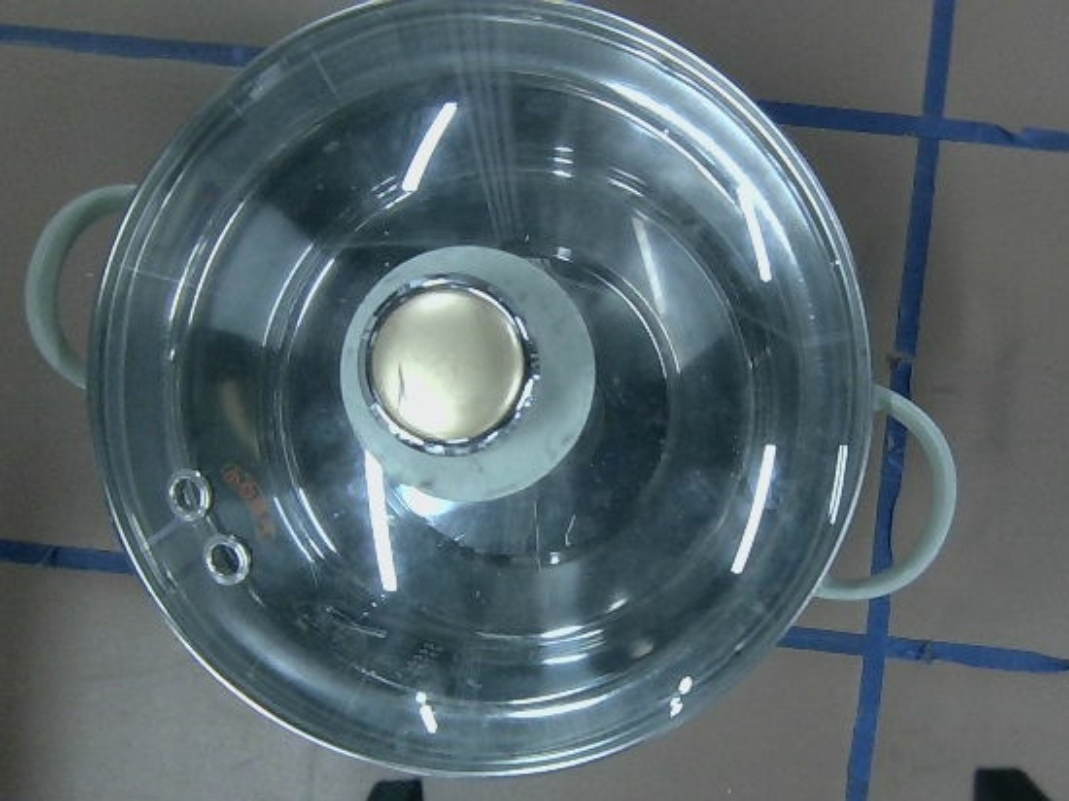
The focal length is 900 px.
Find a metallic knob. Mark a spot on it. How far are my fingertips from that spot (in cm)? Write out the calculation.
Where the fingertips would meet: pixel (692, 792), depth ≈ 16.0 cm
Metallic knob: pixel (448, 364), depth ≈ 21.9 cm
Forward = object depth - fingertip depth = 21.9 - 16.0 = 5.9 cm
Right of the fingertips ≈ -5.5 cm
Down from the fingertips ≈ -8.2 cm
Total distance = sqrt(forward^2 + right^2 + down^2) = sqrt(5.9^2 + (-5.5)^2 + (-8.2)^2) = 11.5 cm
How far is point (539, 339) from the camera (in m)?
0.242
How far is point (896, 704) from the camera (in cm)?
41.2
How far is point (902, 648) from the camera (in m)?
0.412
